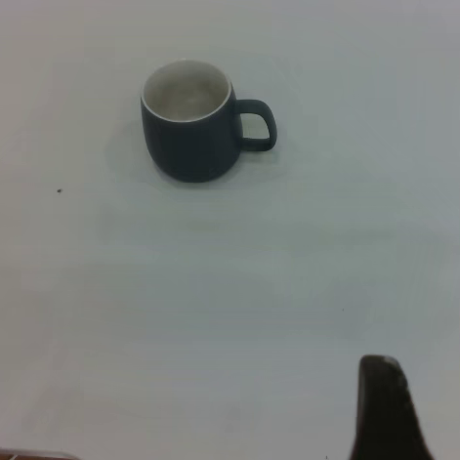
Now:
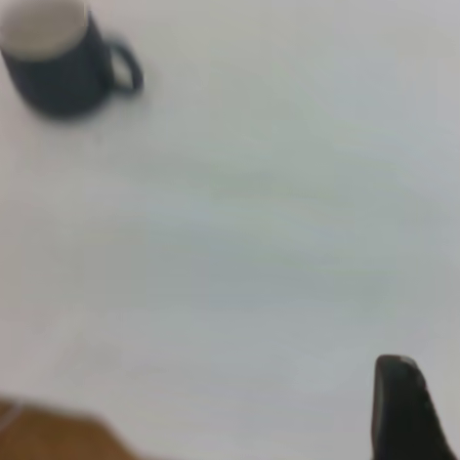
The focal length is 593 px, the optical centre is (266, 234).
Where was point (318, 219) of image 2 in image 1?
[284, 244]
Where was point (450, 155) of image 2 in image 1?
[405, 171]
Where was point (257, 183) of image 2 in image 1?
[221, 215]
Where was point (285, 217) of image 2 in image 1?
[251, 245]
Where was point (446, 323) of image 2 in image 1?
[417, 334]
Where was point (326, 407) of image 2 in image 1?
[307, 430]
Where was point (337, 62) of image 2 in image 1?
[288, 92]
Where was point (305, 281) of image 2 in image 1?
[276, 307]
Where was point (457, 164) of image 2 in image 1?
[412, 179]
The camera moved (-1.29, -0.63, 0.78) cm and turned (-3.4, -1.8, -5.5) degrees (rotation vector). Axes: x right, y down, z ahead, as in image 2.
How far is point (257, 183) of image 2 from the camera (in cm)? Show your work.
Match in image 1: (221, 215)
Lens distortion: small
Without the rotation = (221, 215) rotated by (3.4, 1.8, 5.5) degrees = (243, 176)
Disparity in x = 243 - 257 = -14 px
Pixels from centre = 243 - 266 = -23 px
Depth = (focal length · move right - pixels from centre · move ahead) / disparity = (593 · (-1.29) - (-23) · 0.78) / (-14) = (-764.97 - (-17.94)) / (-14) = -747.03 / (-14) = 53.4 cm
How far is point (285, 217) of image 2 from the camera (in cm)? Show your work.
Match in image 1: (251, 245)
Lens distortion: small
Without the rotation = (251, 245) rotated by (3.4, 1.8, 5.5) degrees = (270, 209)
Disparity in x = 270 - 285 = -15 px
Pixels from centre = 270 - 266 = 4 px
Depth = (focal length · move right - pixels from centre · move ahead) / disparity = (593 · (-1.29) - 4 · 0.78) / (-15) = (-764.97 - 3.12) / (-15) = -768.09 / (-15) = 51.2 cm
